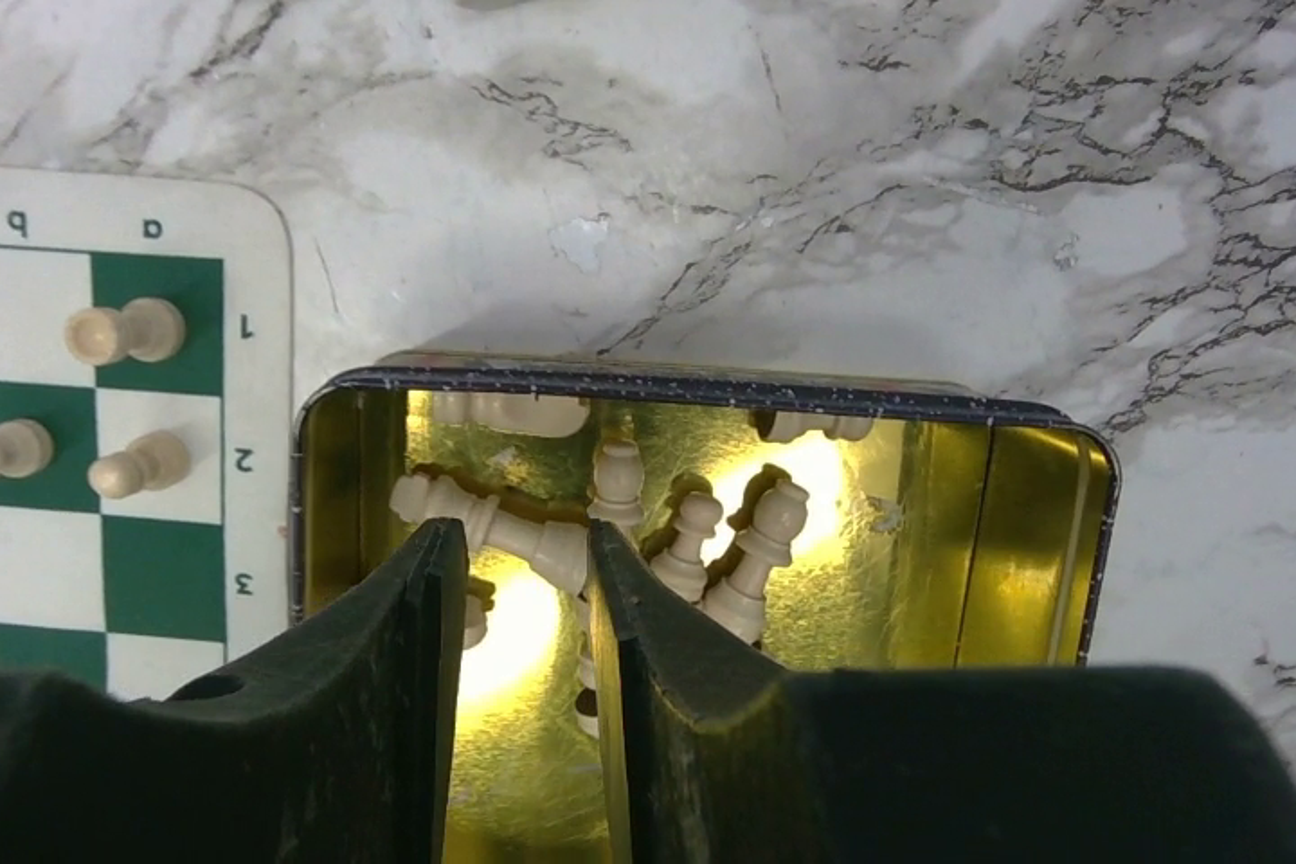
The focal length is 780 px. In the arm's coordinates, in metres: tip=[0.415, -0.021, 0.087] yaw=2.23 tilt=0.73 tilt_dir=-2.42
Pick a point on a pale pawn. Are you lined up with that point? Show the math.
Pale pawn: pixel (15, 450)
Spot straight below the gripper: (546, 470)
Error right in the picture ~ -0.143 m
Error up in the picture ~ 0.006 m
Picture right, in the arm's axes = (cos(yaw), sin(yaw)) = (cos(2.23), sin(2.23)) = (-0.612, 0.790)
Picture up, in the arm's axes = (-sin(yaw), cos(yaw)) = (-0.790, -0.612)
Move = error right * picture right + error up * picture up = -0.143 * (-0.612, 0.790) + 0.006 * (-0.790, -0.612) = (0.083, -0.117) m
New position = tip + move = (0.415, -0.021) + (0.083, -0.117) = (0.498, -0.138) m
Length of the move = sqrt(0.083**2 + (-0.117)**2) = 0.143 m
Lined up (within 0.02 m)? 0.143 >= 0.02, so no
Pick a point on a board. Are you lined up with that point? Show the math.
Board: pixel (9, 575)
Spot straight below the gripper: (546, 470)
Error right in the picture ~ -0.160 m
Error up in the picture ~ -0.033 m
Picture right, in the arm's axes = (cos(yaw), sin(yaw)) = (cos(2.23), sin(2.23)) = (-0.612, 0.790)
Picture up, in the arm's axes = (-sin(yaw), cos(yaw)) = (-0.790, -0.612)
Move = error right * picture right + error up * picture up = -0.160 * (-0.612, 0.790) + (-0.033) * (-0.790, -0.612) = (0.124, -0.106) m
New position = tip + move = (0.415, -0.021) + (0.124, -0.106) = (0.539, -0.127) m
Length of the move = sqrt(0.124**2 + (-0.106)**2) = 0.163 m
Lined up (within 0.02 m)? 0.163 >= 0.02, so no
